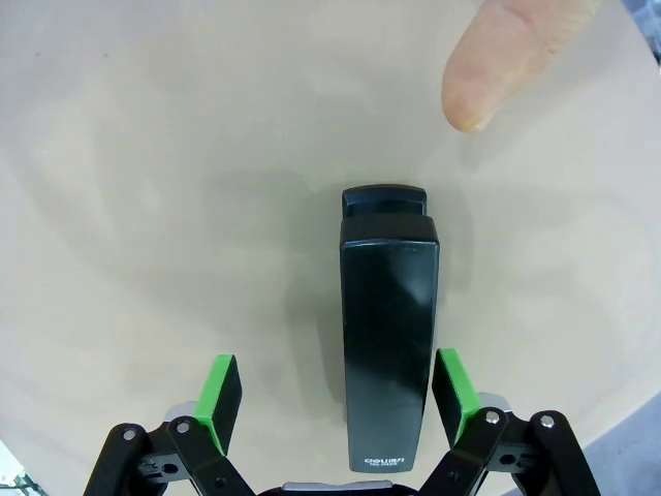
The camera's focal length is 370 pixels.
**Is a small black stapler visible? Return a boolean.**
true

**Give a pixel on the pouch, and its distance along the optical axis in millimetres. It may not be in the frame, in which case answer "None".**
None

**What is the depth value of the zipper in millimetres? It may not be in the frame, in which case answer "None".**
None

